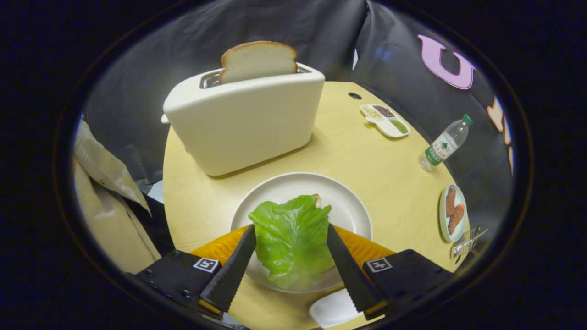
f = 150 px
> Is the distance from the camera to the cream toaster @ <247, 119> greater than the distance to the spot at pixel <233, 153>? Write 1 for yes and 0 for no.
0
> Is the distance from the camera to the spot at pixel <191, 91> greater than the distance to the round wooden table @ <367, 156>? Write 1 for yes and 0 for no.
0
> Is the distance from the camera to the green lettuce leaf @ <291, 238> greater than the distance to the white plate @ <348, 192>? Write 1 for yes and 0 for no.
0
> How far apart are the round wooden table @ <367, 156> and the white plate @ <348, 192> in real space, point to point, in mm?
I'd say 145 mm.
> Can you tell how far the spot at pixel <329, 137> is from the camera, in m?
0.329 m.
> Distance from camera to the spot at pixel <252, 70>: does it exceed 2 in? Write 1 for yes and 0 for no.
1
